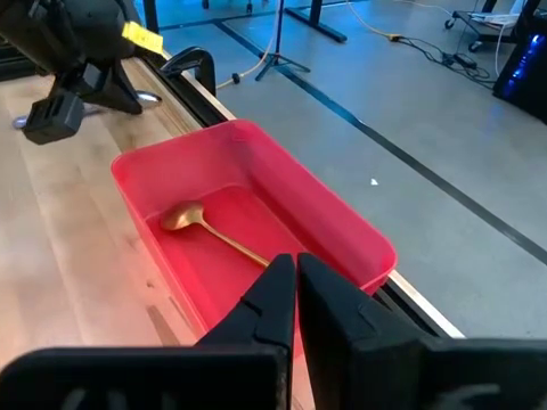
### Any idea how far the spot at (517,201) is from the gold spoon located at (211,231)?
About 6.1 ft

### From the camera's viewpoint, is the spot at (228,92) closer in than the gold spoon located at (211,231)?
No

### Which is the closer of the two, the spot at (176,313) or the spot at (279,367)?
The spot at (279,367)

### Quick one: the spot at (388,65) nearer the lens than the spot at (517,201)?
No

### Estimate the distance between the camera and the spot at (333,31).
About 9.9 ft

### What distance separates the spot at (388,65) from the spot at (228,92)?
About 4.1 ft

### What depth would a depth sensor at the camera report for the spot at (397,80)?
About 8.4 ft

